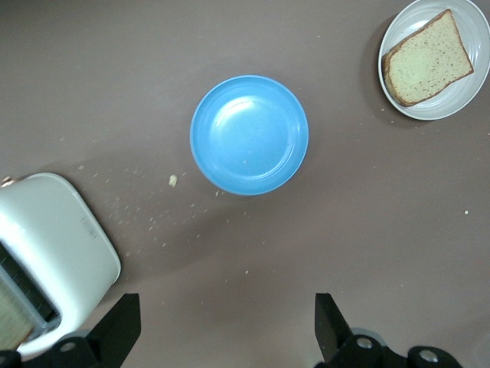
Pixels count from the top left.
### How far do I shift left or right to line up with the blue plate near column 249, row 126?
0.5 inches right

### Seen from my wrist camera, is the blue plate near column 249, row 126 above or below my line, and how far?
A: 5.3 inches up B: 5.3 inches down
A

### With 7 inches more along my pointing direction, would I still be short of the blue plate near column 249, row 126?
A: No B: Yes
B

